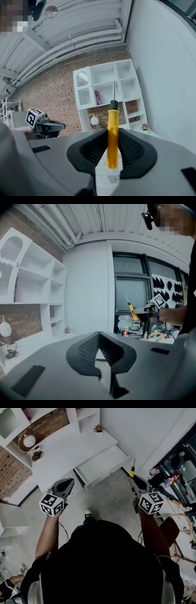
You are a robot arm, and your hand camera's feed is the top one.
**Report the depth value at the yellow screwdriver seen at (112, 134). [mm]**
102

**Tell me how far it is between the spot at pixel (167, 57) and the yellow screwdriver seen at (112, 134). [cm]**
80.9

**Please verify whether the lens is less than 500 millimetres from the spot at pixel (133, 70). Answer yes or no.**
No

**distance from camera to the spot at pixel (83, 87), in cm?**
106.6

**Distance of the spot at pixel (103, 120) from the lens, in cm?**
129.2

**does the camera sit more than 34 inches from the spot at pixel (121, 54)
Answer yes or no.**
Yes

